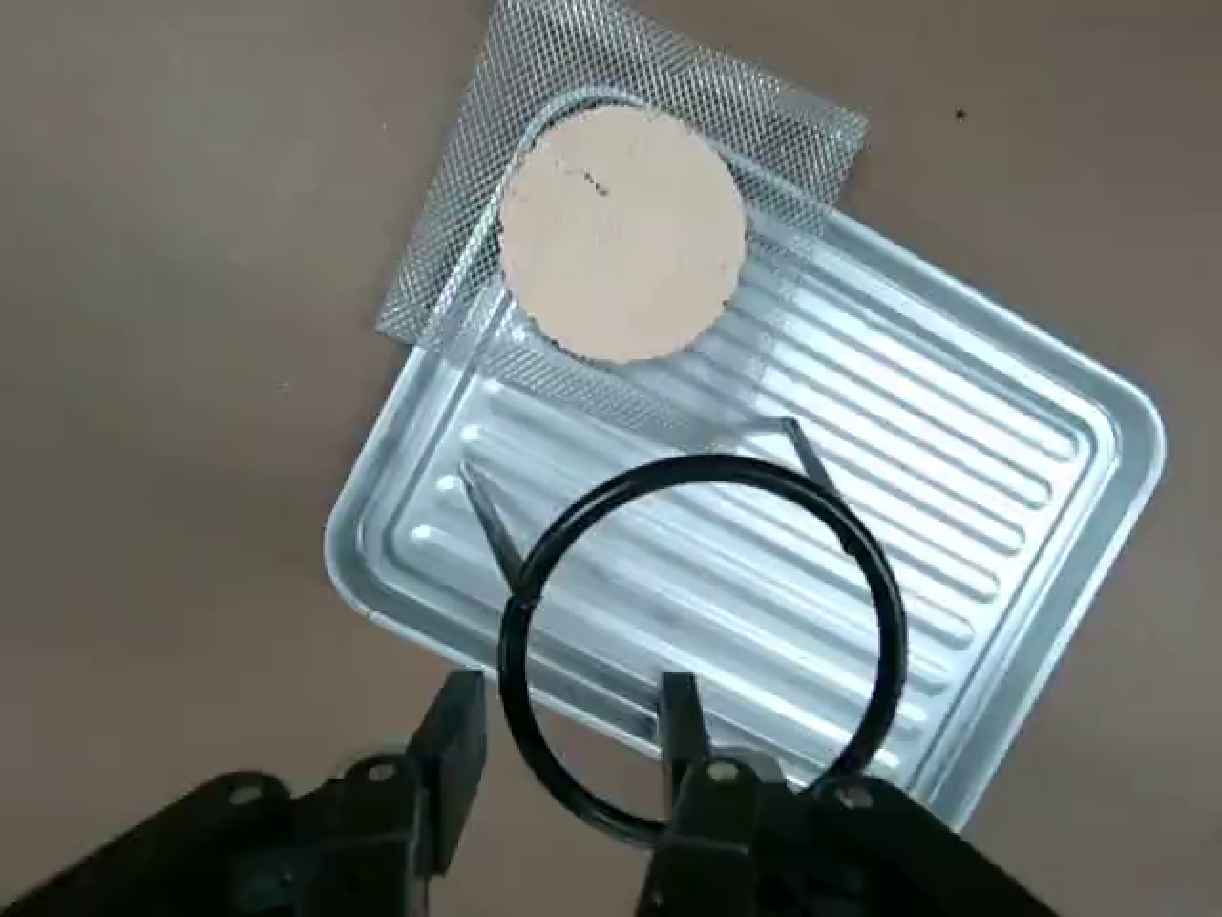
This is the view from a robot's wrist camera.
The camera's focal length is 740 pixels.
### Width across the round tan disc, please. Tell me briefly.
A grasp on the round tan disc requires a jaw opening of about 0.082 m.

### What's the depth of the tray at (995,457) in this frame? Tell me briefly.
Measured from the camera, the tray at (995,457) is 0.275 m away.

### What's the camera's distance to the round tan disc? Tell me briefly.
The depth of the round tan disc is 0.247 m.

